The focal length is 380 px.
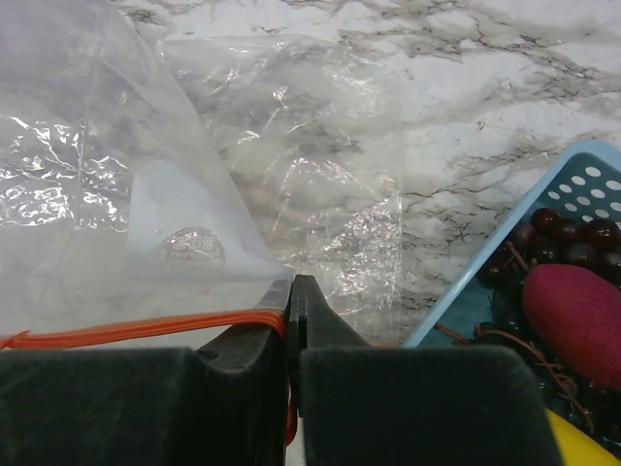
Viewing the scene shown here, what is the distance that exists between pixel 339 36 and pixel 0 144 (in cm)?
34.2

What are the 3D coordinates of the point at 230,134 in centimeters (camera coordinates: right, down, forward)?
(-7.6, -9.3, 35.3)

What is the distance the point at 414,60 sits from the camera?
344mm

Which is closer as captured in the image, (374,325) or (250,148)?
(374,325)

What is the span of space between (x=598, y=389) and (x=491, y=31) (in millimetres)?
299

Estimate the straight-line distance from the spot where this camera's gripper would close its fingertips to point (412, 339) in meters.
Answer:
0.108

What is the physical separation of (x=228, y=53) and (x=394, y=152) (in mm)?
188

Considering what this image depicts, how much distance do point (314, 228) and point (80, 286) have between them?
0.217 metres

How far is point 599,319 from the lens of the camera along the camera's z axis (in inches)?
7.45

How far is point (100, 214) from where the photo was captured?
13.80 inches

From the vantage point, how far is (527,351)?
0.220 metres

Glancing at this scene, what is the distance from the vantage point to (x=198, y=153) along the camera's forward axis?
35.2cm

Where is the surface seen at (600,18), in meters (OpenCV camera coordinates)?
(0.252, -0.189, 0.331)

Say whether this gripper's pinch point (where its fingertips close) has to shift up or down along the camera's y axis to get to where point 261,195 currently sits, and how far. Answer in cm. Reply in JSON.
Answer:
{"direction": "up", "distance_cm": 5.3}

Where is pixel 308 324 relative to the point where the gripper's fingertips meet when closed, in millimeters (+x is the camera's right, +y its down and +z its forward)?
(6, 4, -56)

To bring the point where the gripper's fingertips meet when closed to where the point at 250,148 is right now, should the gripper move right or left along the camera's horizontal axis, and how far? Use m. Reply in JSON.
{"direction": "left", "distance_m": 0.049}

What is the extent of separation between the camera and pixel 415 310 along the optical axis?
0.307 meters

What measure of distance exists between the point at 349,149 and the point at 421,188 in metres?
0.071

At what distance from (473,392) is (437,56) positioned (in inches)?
14.53

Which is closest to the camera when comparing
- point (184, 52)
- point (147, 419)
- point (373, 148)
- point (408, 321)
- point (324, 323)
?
point (147, 419)

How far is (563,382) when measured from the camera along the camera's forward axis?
0.714ft

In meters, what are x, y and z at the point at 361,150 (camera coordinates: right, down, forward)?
(0.043, -0.074, 0.335)

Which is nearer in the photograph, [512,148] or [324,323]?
[324,323]

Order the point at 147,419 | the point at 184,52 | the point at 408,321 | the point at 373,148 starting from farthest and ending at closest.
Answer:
the point at 184,52
the point at 373,148
the point at 408,321
the point at 147,419

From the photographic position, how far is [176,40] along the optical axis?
37.8cm

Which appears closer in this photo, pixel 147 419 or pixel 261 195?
pixel 147 419

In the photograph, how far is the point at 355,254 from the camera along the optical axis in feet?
1.050
